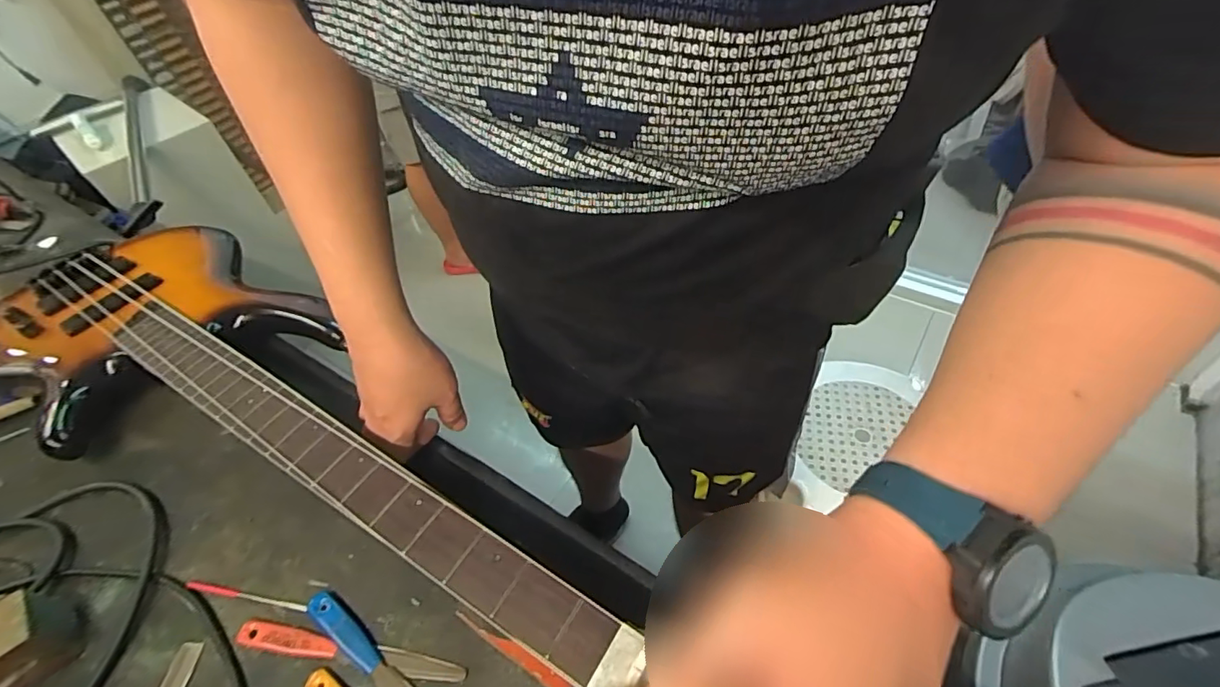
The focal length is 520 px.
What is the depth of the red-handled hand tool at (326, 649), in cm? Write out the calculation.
Edge pixels: (238, 630), (465, 678)
True size across the view ≈ 17.6 cm
Size in the image = √((465 − 238)² + (678 − 630)²) = 232 px
Depth = focal length × true size ÷ size in the image = 520 × 17.6 ÷ 232 = 39.4 cm
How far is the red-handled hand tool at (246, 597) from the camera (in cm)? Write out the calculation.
Edge pixels: (185, 584), (307, 608)
True size across the view ≈ 10.3 cm
Size in the image = √((307 − 185)² + (608 − 584)²) = 124 px
Depth = focal length × true size ÷ size in the image = 520 × 10.3 ÷ 124 = 43.2 cm
